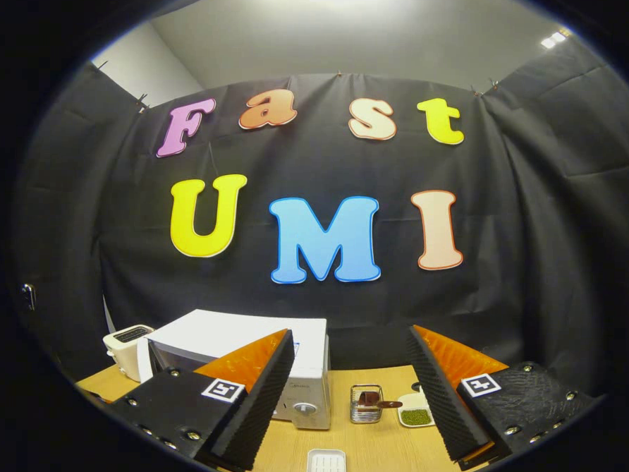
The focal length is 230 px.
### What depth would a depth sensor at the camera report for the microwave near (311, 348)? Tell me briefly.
Approximately 41.7 cm.

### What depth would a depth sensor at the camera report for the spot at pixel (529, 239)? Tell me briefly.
Approximately 51.6 cm.

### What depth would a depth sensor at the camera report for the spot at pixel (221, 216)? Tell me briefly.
Approximately 69.9 cm.

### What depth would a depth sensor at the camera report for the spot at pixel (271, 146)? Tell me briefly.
Approximately 71.8 cm.

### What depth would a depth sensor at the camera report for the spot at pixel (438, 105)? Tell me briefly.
Approximately 70.4 cm.

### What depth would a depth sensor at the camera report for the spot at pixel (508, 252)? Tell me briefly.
Approximately 58.7 cm.

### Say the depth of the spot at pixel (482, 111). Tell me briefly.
Depth: 66.7 cm.

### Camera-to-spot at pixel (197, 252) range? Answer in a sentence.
I'd say 69.3 cm.

